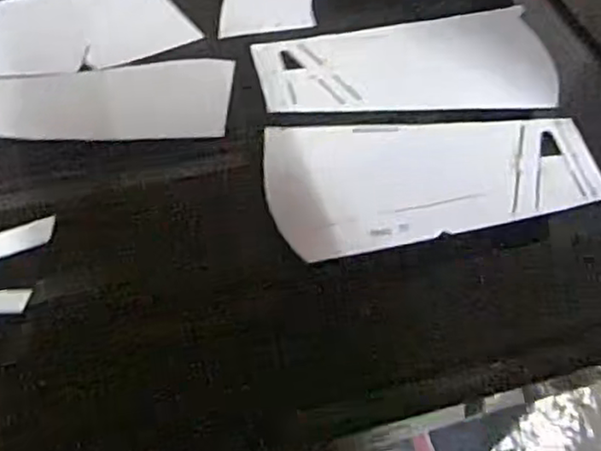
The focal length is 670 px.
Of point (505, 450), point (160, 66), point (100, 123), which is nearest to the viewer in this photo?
point (100, 123)

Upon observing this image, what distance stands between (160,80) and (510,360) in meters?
0.21

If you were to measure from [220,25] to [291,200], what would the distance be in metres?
0.12

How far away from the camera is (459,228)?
28.5cm

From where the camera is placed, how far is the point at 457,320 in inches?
12.48

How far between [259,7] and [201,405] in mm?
213

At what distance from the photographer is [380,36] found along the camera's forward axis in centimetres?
35.6

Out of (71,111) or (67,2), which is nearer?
(71,111)

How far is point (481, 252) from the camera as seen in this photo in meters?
0.32

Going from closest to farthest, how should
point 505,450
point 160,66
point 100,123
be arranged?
point 100,123
point 160,66
point 505,450

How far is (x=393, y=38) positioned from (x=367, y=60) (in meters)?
0.03

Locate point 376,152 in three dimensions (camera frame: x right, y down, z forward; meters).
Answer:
(0.035, -0.034, 0.308)

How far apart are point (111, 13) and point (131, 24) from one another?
0.048 feet

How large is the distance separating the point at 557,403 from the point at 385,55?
215 mm

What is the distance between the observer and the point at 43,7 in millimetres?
356

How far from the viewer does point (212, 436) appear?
31.8cm

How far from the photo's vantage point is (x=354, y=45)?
35.1 centimetres

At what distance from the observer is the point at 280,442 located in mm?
315

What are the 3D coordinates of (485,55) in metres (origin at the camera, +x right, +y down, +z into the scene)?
(0.096, -0.088, 0.350)

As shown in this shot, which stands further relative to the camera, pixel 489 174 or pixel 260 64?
pixel 260 64

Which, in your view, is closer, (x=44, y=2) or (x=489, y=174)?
(x=489, y=174)

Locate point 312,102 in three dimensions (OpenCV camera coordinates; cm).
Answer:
(0.6, -6.0, 32.4)

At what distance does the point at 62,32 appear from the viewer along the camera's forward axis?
34.5 cm
